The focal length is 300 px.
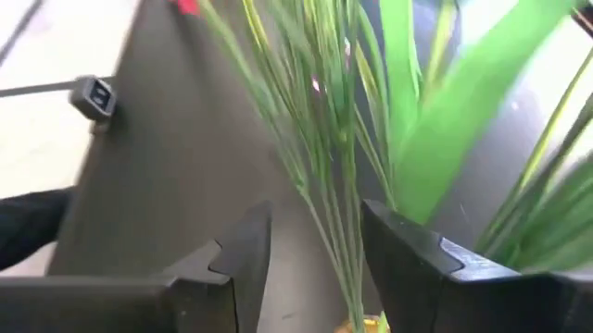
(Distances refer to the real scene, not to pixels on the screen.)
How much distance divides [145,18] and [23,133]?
66.69 inches

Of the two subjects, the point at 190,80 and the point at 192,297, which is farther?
the point at 190,80

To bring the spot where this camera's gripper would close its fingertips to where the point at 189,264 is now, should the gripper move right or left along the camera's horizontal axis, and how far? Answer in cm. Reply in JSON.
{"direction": "left", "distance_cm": 3.2}

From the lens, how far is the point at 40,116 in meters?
1.758

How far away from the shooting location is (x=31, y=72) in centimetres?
196.9

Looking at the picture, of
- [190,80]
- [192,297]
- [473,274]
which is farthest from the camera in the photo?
[190,80]

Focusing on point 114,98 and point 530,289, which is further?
point 114,98

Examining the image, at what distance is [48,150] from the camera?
161.7 cm

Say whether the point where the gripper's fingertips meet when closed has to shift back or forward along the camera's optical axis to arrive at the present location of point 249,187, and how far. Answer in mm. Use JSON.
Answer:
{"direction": "forward", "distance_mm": 264}

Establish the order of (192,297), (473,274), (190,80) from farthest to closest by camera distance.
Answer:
(190,80) → (473,274) → (192,297)

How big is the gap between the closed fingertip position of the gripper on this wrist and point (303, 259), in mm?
231

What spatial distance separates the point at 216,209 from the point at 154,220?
0.257 feet

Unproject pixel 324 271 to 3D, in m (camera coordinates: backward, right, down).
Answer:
(-0.317, 0.031, 0.111)

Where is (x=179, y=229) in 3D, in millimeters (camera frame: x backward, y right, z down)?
(-356, -138, 76)

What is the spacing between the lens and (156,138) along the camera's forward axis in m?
0.427

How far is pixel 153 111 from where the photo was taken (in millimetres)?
452

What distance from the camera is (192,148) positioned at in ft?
1.348

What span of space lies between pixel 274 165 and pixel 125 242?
0.201m

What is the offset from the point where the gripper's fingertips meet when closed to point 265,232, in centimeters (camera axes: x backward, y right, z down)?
(2.4, -1.9, 0.0)

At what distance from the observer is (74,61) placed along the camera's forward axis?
6.491 ft

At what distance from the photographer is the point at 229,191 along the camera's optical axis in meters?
0.373

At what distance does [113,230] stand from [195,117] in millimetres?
184

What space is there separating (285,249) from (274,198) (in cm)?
6.3

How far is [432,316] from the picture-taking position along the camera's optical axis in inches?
2.55

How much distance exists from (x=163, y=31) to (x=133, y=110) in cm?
18.5

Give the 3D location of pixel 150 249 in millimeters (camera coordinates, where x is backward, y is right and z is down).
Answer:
(-349, -169, 97)

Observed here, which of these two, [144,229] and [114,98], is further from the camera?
[114,98]
